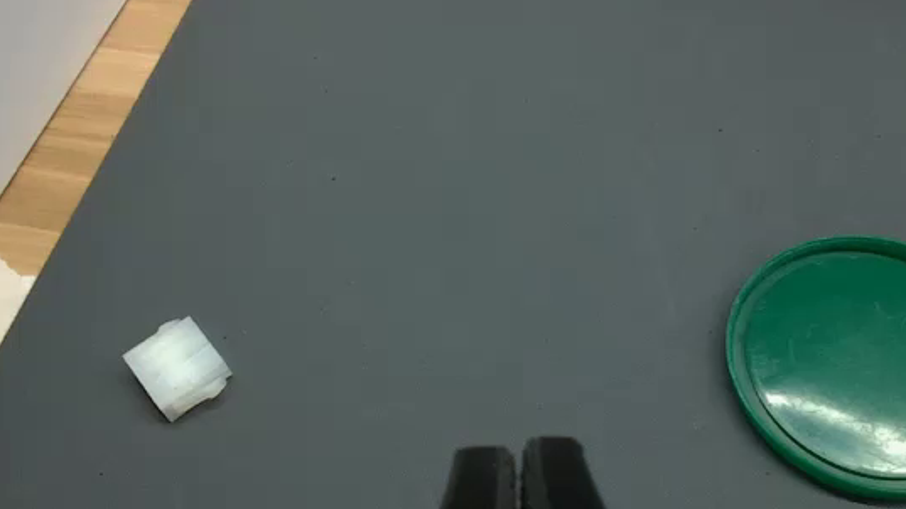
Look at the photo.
From the image, the width of the small white terminal located at x=179, y=366 is estimated at 0.025 metres.
In camera coordinates, the green lid located at x=871, y=363 has a depth of 0.315 metres.
The green lid located at x=871, y=363 and the small white terminal located at x=179, y=366 sit about 0.216 metres from each other.
